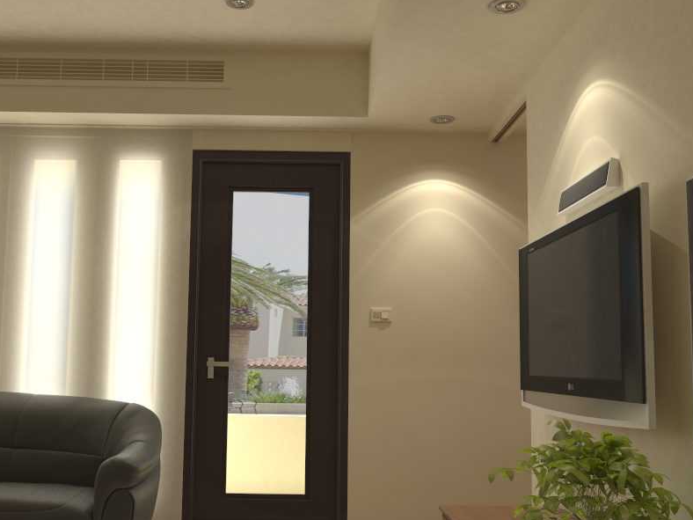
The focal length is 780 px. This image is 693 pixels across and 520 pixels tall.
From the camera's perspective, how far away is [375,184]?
5009 millimetres

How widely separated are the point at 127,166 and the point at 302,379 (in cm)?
175

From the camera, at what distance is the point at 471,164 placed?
506 centimetres

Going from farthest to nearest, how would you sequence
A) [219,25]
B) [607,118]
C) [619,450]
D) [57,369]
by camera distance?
[57,369] → [219,25] → [607,118] → [619,450]

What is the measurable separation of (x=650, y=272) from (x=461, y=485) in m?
2.70

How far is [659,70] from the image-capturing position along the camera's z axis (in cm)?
263

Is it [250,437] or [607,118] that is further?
[250,437]

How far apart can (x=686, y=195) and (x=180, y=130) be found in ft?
11.1

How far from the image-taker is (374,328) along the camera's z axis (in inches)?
192

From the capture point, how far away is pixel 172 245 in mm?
4866

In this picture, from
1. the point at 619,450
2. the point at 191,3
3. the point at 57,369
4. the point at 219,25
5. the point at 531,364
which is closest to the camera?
the point at 619,450

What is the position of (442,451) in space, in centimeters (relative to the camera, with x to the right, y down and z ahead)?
(59, 118, 481)

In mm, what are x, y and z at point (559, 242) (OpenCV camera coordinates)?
(867, -70, 3233)

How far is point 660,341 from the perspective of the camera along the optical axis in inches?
101

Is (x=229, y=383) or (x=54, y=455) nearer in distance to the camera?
(x=54, y=455)

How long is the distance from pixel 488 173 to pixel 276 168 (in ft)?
4.45

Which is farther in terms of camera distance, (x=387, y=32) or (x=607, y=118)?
(x=387, y=32)

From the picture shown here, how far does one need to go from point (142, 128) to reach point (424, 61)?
1998 millimetres

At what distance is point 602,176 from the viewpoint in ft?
9.78

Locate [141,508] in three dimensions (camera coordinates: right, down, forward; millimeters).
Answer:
(-1016, 1228, 3780)

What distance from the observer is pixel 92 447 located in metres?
4.26

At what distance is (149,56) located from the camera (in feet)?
15.5

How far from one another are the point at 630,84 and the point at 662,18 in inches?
11.2
